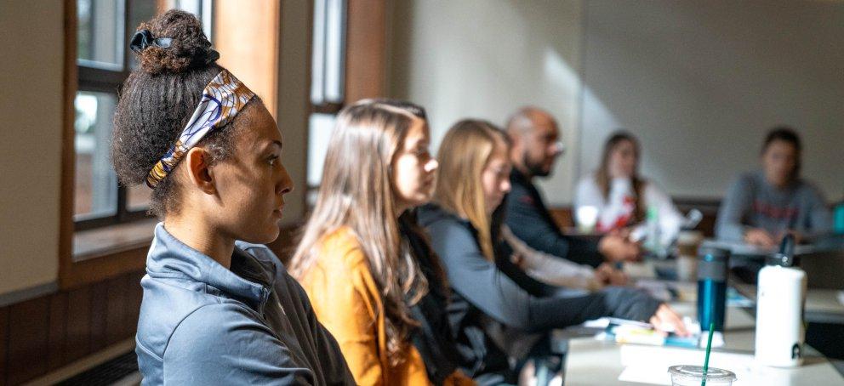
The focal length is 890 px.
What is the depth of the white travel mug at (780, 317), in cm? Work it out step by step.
Opposite edges: (781, 253), (778, 367)
True size ~ 23.6 cm
Size in pixels = sqrt((781 - 778)**2 + (367 - 253)**2) = 114 px
Distance from the camera = focal length * true size / size in pixels = 890 * 23.6 / 114 = 184.2 cm
